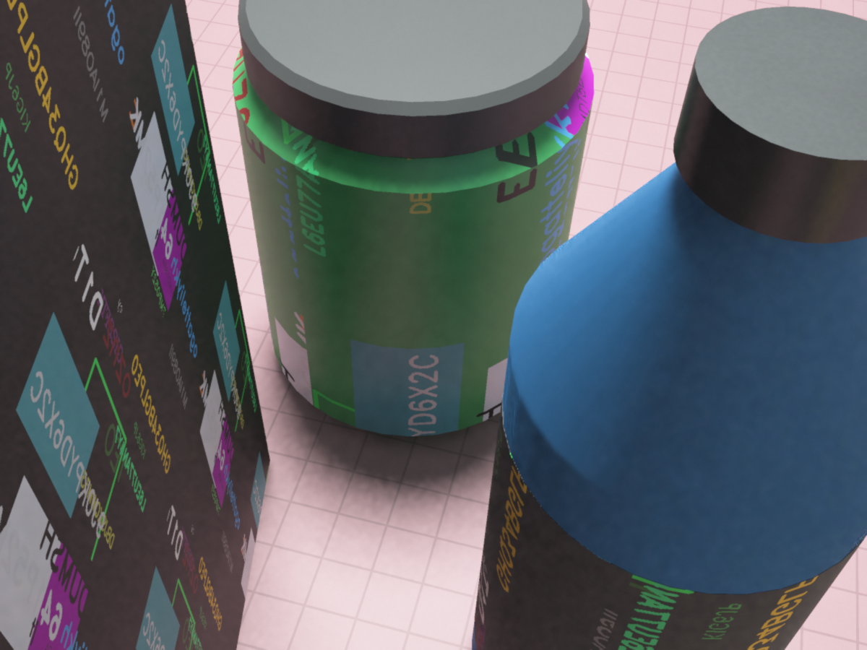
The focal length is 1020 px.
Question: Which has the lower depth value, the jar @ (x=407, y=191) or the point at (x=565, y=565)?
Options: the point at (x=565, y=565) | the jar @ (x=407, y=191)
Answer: the point at (x=565, y=565)

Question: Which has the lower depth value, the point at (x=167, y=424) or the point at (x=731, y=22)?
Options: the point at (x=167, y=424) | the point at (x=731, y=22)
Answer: the point at (x=731, y=22)

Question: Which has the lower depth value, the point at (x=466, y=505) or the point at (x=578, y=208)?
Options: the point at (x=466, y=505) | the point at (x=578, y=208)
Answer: the point at (x=466, y=505)

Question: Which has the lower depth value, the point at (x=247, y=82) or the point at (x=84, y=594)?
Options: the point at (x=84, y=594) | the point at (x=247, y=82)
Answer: the point at (x=84, y=594)

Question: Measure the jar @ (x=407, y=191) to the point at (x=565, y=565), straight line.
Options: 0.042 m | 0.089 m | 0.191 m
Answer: 0.089 m

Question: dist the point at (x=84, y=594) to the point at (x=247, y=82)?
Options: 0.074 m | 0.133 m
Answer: 0.133 m

